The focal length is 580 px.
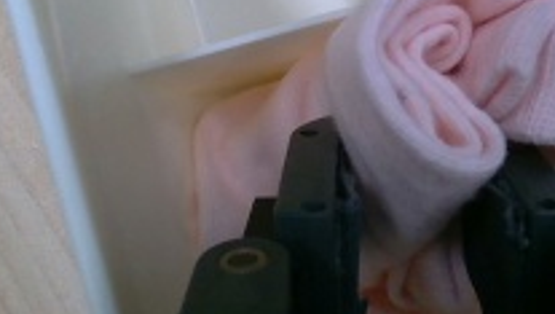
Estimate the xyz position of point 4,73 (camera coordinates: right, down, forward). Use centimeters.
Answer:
(-6.4, -2.0, 14.7)

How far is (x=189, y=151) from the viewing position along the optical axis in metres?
0.133

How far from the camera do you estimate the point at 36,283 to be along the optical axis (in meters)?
0.148

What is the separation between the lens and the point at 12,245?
0.485 feet

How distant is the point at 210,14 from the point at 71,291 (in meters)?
0.074

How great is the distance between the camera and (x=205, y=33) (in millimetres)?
142

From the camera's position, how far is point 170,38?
0.459ft

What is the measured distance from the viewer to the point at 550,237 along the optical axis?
0.223 feet

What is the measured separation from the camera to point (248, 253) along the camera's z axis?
0.235 feet

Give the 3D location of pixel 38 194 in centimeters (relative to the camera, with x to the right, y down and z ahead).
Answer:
(-5.6, 0.9, 14.8)

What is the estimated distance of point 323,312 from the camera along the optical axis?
7.5cm
